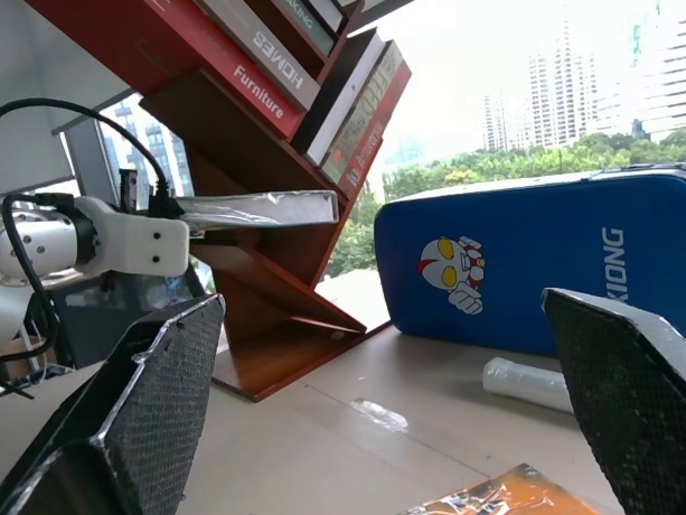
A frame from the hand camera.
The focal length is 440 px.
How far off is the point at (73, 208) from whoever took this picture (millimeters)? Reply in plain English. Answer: Close to 326 millimetres.
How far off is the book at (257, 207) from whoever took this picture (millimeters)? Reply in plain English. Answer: Close to 404 millimetres.
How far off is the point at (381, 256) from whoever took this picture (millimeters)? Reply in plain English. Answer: Close to 516 millimetres.
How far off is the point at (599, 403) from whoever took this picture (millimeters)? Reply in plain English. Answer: Close to 79 millimetres.
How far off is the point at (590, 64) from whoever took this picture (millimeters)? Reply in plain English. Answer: Close to 1050 millimetres.
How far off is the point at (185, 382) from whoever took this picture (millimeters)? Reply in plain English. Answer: Close to 80 millimetres.
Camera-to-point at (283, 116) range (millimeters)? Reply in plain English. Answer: Its depth is about 423 millimetres.
